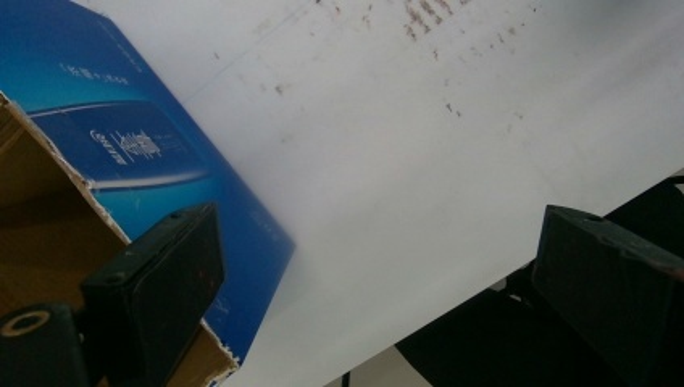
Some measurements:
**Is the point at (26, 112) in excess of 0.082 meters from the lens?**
yes

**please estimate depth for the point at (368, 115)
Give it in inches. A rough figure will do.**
Depth: 12 inches.

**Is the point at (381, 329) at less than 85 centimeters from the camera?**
yes

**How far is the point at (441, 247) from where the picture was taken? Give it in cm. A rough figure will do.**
32 centimeters, roughly.

